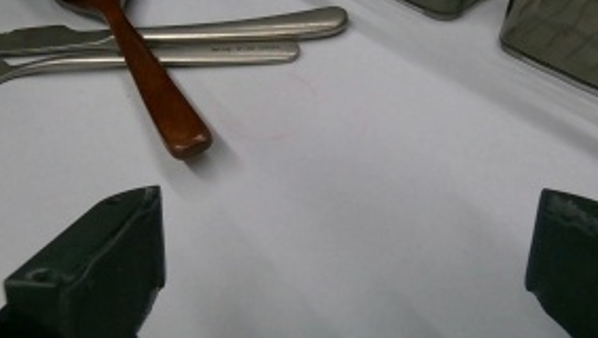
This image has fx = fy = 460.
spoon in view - yes
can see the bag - no
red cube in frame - no
